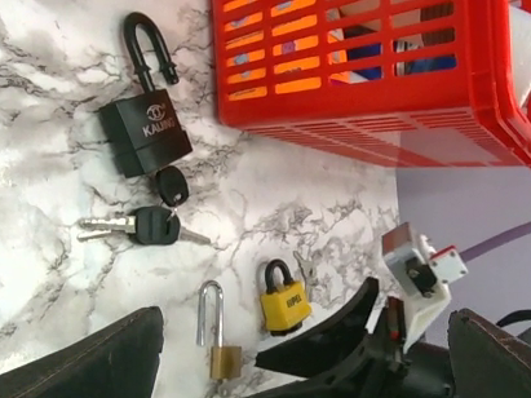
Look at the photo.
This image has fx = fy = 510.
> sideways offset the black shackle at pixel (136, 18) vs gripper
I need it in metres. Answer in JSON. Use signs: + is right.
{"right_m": -0.123}
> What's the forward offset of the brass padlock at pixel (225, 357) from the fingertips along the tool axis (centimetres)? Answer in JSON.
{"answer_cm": 12.2}
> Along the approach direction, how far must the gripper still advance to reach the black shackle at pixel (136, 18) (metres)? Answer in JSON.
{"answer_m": 0.264}
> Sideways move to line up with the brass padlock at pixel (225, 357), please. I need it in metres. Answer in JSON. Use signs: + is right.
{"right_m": -0.076}
